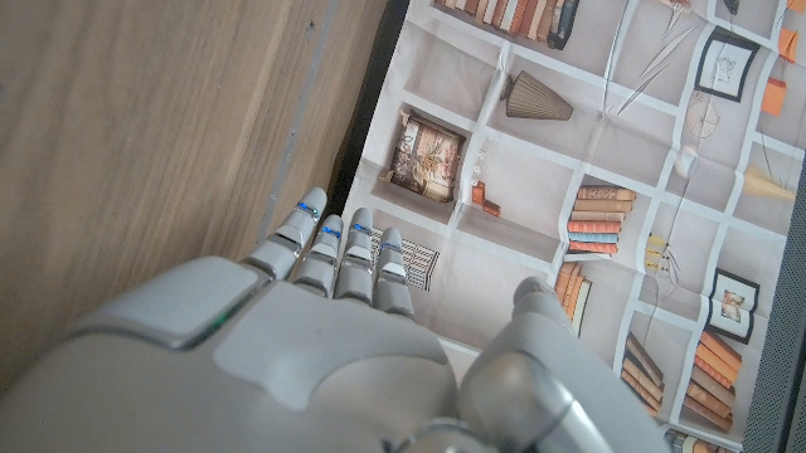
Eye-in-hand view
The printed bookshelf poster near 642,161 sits 529 millimeters from the camera.
